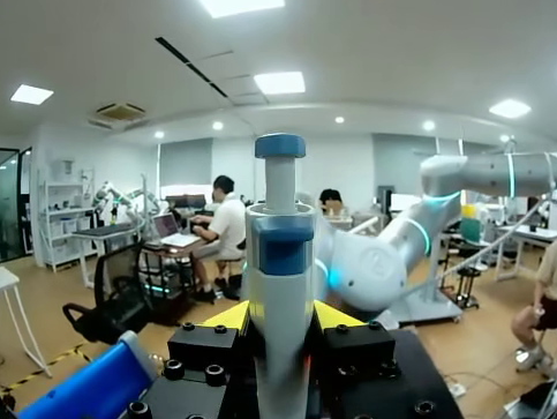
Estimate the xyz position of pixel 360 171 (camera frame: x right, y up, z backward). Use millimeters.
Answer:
(1793, 835, -5123)

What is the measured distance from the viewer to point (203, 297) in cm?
252.6

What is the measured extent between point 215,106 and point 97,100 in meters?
1.960

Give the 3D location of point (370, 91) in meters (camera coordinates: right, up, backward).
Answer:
(1.331, 1.702, -3.072)

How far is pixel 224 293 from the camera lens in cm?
192.1

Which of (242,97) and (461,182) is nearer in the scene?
(461,182)

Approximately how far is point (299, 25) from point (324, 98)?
188.8 centimetres

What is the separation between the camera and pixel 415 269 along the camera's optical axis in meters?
3.434

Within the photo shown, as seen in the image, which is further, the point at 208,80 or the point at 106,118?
the point at 106,118

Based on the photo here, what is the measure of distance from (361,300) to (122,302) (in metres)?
1.337

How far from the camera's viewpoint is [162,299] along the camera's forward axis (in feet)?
7.130

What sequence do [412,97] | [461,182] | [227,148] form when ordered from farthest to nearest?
[227,148] → [412,97] → [461,182]

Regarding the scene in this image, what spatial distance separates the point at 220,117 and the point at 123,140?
263.1 cm

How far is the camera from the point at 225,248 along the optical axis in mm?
2531

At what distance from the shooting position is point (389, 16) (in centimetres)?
139.8

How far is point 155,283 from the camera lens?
2.326m

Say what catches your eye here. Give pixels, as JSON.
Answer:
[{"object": "blue-and-white plastic pipette", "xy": [283, 270]}]

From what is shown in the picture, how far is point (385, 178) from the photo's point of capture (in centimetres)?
505.9
